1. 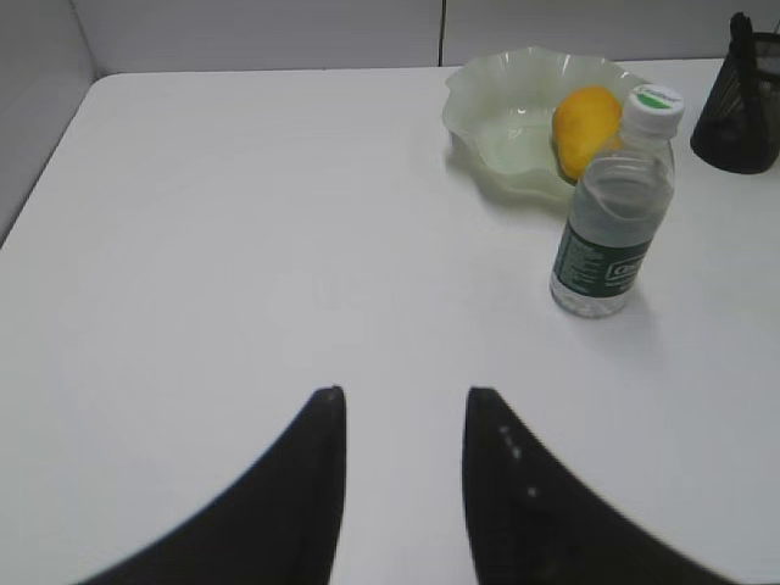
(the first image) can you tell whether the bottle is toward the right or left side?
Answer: right
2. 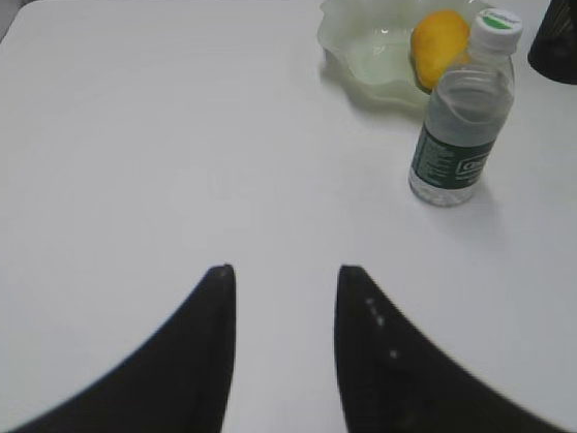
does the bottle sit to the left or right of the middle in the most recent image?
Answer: right
